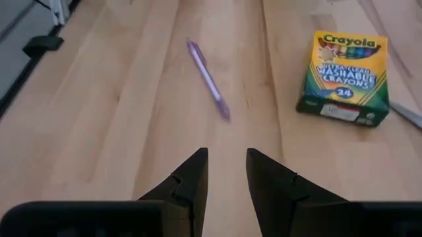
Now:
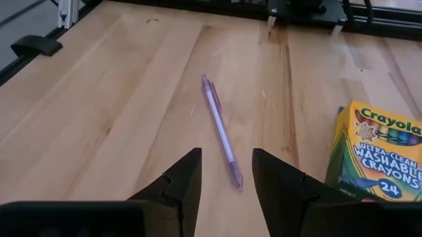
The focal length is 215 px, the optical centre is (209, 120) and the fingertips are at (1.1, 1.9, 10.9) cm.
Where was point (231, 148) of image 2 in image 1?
[217, 91]
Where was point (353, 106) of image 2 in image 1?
[317, 36]
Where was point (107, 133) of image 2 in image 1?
[117, 100]
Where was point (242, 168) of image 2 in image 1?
[229, 104]
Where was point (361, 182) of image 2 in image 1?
[321, 93]
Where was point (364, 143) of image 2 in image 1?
[326, 63]
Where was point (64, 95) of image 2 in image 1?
[76, 79]
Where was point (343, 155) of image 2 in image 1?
[306, 76]
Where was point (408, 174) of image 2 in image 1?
[361, 79]
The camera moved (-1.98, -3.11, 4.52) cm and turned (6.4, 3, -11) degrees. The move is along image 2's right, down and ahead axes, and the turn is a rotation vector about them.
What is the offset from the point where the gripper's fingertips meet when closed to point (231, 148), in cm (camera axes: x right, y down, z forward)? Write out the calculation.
Match in image 1: (217, 91)
Lens distortion: small
Without the rotation = (217, 91) rotated by (-6.4, -3, 11) degrees = (209, 116)
Disparity in y = 116 - 148 = -32 px
Pixels from centre = 116 - 120 = -4 px
Depth = (focal length * move down - pixels from centre * move ahead) / disparity = (215 * (-3.11) - (-4) * 4.52) / (-32) = (-668.65 - (-18.08)) / (-32) = -650.57 / (-32) = 20.3 cm
Right of the camera = (x - centre x) * depth / focal length = (231 - 209) * 20.3 / 215 = 2.1 cm
Down from the camera = (y - centre y) * depth / focal length = (148 - 120) * 20.3 / 215 = 2.6 cm
From the fingertips = (right, down, depth) - fingertips = (2.1, 2.6, 20.3) - (1.1, 1.9, 10.9) = (1.0, 0.7, 9.4) cm
Between the fingers? no
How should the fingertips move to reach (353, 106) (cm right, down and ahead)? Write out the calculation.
Match in image 1: (317, 36)
Lens distortion: small
Without the rotation = (317, 36) rotated by (-6.4, -3, 11) degrees = (311, 84)
Disparity in x = 311 - 353 = -42 px
Pixels from centre = 311 - 209 = 102 px
Depth = (focal length * move right - pixels from centre * move ahead) / disparity = (215 * (-1.98) - 102 * 4.52) / (-42) = (-425.7 - 461.04) / (-42) = -886.74 / (-42) = 21.1 cm
Right of the camera: about 14.4 cm
Down from the camera: about -1.4 cm
From the fingertips = (right, down, depth) - fingertips = (14.4, -1.4, 21.1) - (1.1, 1.9, 10.9) = (13.3, -3.3, 10.2) cm
Between the fingers? no
